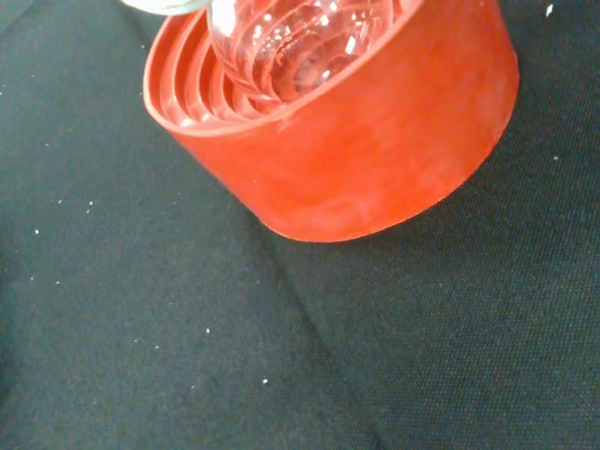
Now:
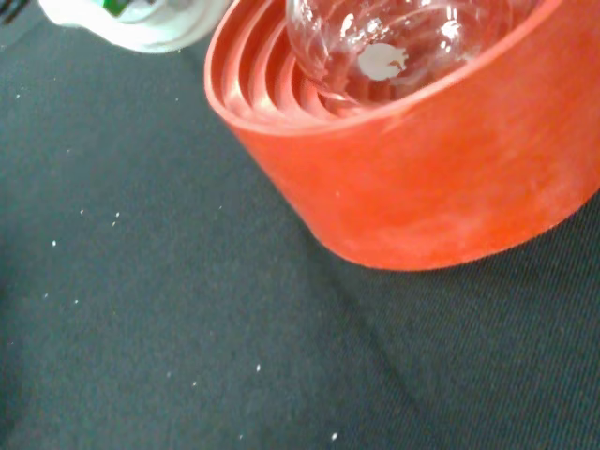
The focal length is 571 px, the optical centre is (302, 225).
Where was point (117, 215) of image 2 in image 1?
[91, 203]
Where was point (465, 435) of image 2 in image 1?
[363, 373]
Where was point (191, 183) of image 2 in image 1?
[154, 172]
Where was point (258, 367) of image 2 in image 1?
[207, 330]
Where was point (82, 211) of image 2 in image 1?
[60, 201]
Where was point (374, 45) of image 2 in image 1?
[284, 51]
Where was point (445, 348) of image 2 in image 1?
[353, 305]
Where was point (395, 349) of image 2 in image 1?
[315, 308]
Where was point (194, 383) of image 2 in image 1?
[156, 347]
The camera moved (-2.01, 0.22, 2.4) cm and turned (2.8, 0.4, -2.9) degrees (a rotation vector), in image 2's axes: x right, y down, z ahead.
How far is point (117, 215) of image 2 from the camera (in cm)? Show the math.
Same point in image 1: (91, 203)
Lens distortion: small
Without the rotation = (91, 203) rotated by (-2.8, -0.4, 2.9) degrees = (87, 220)
Disparity in x = 87 - 117 = -30 px
Pixels from centre = 87 - 302 = -215 px
Depth = (focal length · move right - pixels from centre · move ahead) / disparity = (571 · (-2.01) - (-215) · 2.4) / (-30) = (-1147.71 - (-516)) / (-30) = -631.71 / (-30) = 21.1 cm
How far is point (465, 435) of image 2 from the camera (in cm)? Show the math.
Same point in image 1: (363, 373)
Lens distortion: small
Without the rotation = (363, 373) rotated by (-2.8, -0.4, 2.9) degrees = (351, 406)
Disparity in x = 351 - 465 = -114 px
Pixels from centre = 351 - 302 = 49 px
Depth = (focal length · move right - pixels from centre · move ahead) / disparity = (571 · (-2.01) - 49 · 2.4) / (-114) = (-1147.71 - 117.6) / (-114) = -1265.31 / (-114) = 11.1 cm
